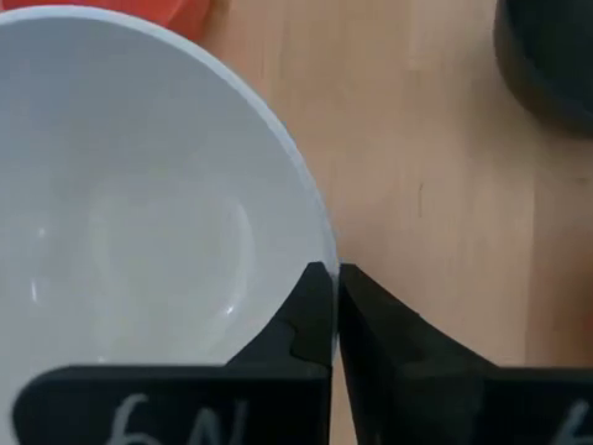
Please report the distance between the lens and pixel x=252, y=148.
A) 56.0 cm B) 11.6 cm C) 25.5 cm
B)
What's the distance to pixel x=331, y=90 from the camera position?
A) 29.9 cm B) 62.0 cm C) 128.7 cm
A)
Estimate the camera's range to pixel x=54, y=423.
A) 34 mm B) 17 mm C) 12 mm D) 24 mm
A)
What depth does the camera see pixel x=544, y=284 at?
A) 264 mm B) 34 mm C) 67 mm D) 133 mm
A)
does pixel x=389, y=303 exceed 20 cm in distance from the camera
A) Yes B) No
B)
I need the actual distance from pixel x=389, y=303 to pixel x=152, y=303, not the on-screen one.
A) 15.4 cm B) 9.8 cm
B)
